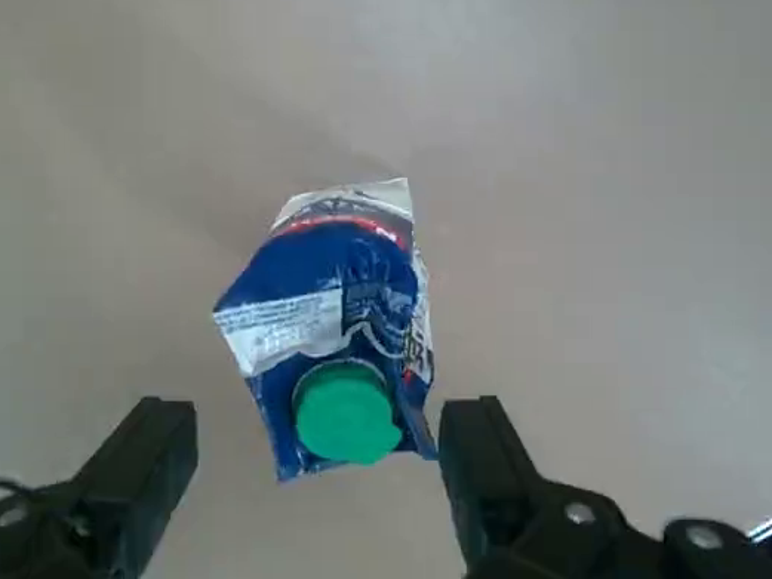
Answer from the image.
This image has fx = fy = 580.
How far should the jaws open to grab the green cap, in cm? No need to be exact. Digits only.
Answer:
3
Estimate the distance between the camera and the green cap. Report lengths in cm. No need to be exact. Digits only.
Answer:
17
